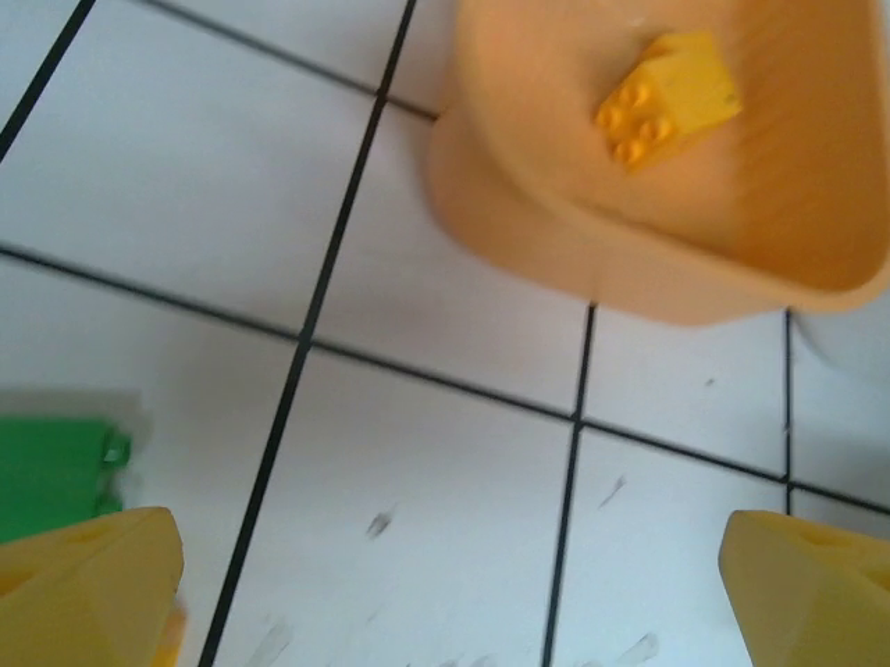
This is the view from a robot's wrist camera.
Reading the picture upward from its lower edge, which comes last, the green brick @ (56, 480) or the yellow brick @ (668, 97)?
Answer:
the yellow brick
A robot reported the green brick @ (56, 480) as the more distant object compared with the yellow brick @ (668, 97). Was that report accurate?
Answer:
no
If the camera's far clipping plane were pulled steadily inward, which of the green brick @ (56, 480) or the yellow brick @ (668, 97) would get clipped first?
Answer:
the yellow brick
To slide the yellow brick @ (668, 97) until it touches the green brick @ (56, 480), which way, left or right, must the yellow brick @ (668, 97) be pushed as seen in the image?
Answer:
left
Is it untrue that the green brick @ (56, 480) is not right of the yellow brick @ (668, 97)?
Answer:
no
